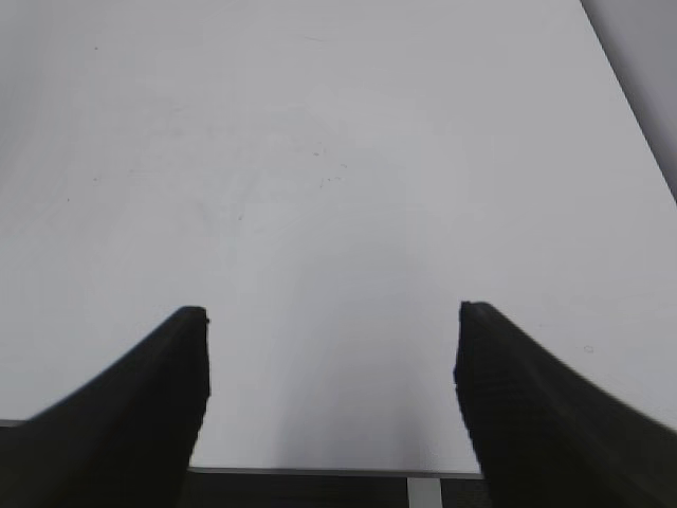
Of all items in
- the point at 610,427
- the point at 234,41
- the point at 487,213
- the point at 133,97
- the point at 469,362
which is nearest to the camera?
the point at 610,427

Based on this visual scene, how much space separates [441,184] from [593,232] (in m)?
0.130

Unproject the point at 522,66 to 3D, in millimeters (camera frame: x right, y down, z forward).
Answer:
(194, -181, 559)

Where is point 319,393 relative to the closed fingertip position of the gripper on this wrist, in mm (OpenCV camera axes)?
(-13, 79, 224)

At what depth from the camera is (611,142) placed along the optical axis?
0.497 meters

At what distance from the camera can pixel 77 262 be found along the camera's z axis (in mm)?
395

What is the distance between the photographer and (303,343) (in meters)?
0.364

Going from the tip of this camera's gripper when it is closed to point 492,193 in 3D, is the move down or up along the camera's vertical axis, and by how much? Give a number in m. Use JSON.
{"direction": "up", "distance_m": 0.062}

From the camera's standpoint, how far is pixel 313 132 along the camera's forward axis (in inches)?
19.11

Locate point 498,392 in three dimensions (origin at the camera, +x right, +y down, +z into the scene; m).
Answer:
(0.029, 0.029, 0.097)

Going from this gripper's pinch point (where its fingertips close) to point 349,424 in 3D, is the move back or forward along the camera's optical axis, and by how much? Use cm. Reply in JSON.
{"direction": "forward", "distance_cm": 21.3}

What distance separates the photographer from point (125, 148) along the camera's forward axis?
46.3 cm

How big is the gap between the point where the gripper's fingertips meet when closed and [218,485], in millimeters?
250

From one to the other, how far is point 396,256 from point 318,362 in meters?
0.106

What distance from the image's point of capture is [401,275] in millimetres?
400

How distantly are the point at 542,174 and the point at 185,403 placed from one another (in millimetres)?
431

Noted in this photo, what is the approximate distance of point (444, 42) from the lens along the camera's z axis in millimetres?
577

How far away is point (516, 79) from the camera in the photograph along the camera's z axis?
0.544 metres

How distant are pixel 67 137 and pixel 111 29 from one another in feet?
0.533

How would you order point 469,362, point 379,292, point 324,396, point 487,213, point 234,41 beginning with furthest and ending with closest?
1. point 234,41
2. point 487,213
3. point 379,292
4. point 324,396
5. point 469,362

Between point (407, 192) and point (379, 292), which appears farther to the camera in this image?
point (407, 192)

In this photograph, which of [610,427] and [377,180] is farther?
[377,180]

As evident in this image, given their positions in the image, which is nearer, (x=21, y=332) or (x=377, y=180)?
(x=21, y=332)

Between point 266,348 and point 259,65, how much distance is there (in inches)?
12.32

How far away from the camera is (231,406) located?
337mm

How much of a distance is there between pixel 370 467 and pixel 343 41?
43.2 centimetres

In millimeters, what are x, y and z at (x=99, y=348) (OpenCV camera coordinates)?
(-164, 77, 356)
